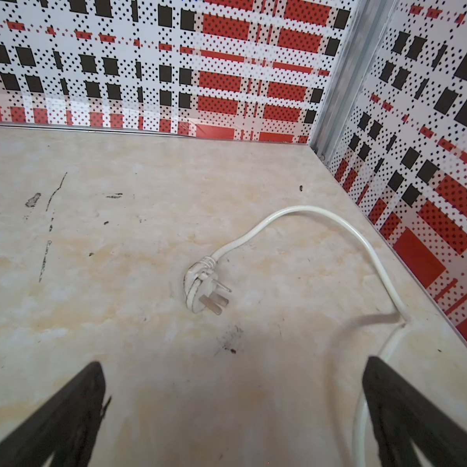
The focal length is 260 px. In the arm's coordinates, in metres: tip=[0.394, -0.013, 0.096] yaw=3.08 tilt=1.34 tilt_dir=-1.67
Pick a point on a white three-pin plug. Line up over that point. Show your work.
White three-pin plug: pixel (204, 289)
Where the gripper would land: (204, 444)
Error right in the picture ≈ -0.008 m
Error up in the picture ≈ 0.081 m
Picture right, in the arm's axes = (cos(yaw), sin(yaw)) = (cos(3.08), sin(3.08)) = (-0.998, 0.062)
Picture up, in the arm's axes = (-sin(yaw), cos(yaw)) = (-0.062, -0.998)
Move = error right · picture right + error up · picture up = -0.008 · (-0.998, 0.062) + 0.081 · (-0.062, -0.998) = (0.003, -0.081) m
Goal = tip + move = (0.394, -0.013) + (0.003, -0.081) = (0.397, -0.094) m
Distance to move = √(0.003² + (-0.081)²) = 0.081 m
Lined up before the move (within 0.02 m)? 0.081 ≥ 0.02, so no
